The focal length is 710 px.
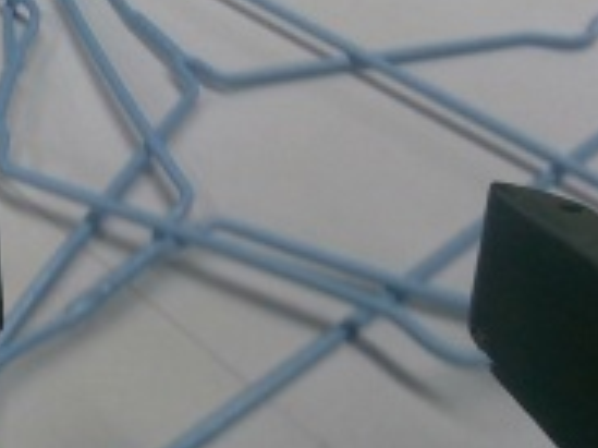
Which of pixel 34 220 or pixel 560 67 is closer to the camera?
pixel 34 220

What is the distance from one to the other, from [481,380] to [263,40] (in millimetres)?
151

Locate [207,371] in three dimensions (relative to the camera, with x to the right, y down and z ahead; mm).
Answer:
(-26, 41, 201)

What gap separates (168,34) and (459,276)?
0.475 feet

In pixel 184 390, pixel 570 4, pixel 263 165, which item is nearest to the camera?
pixel 184 390

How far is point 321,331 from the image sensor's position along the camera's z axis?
8.39 inches

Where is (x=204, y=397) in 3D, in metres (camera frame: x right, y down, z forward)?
(-0.027, 0.048, 0.197)

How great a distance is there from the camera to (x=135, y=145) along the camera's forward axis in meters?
0.245

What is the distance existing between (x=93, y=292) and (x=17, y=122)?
0.078m

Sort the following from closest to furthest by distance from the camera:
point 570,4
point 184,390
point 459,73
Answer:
point 184,390 < point 459,73 < point 570,4

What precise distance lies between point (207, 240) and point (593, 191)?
5.22 inches

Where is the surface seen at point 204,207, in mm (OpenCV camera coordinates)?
(-32, -5, 233)

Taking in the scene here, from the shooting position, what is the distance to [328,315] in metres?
0.217

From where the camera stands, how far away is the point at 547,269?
3.66 inches

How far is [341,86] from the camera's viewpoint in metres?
0.274

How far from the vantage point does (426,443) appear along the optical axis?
199 mm

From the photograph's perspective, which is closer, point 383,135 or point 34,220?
point 34,220

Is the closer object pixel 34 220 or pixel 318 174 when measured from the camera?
pixel 34 220

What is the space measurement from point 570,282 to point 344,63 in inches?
7.94

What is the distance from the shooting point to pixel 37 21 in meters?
0.273

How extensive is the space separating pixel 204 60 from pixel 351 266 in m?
0.104

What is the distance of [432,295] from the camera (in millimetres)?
223

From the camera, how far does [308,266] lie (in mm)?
225
